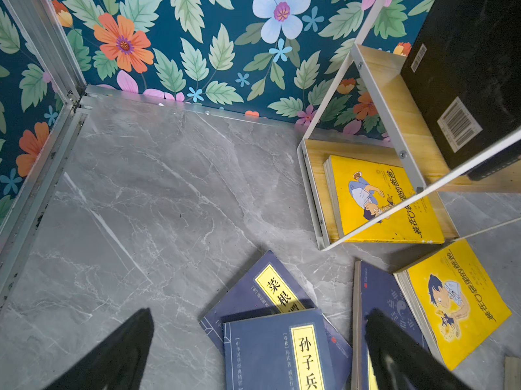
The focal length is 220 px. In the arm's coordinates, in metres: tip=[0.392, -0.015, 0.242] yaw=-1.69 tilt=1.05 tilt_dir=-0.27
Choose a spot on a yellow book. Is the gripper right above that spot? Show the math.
Yellow book: pixel (380, 199)
Where the gripper would land: (215, 339)
Error right in the image ≈ 0.267 m
Error up in the image ≈ 0.197 m
Image right, in the arm's axes = (cos(yaw), sin(yaw)) = (cos(-1.69), sin(-1.69)) = (-0.119, -0.993)
Image up, in the arm's axes = (-sin(yaw), cos(yaw)) = (0.993, -0.119)
Move = error right · image right + error up · image up = 0.267 · (-0.119, -0.993) + 0.197 · (0.993, -0.119) = (0.164, -0.289) m
Goal = tip + move = (0.392, -0.015) + (0.164, -0.289) = (0.556, -0.304) m
Distance to move = √(0.164² + (-0.289)²) = 0.332 m
Lined up (within 0.02 m)? 0.332 ≥ 0.02, so no
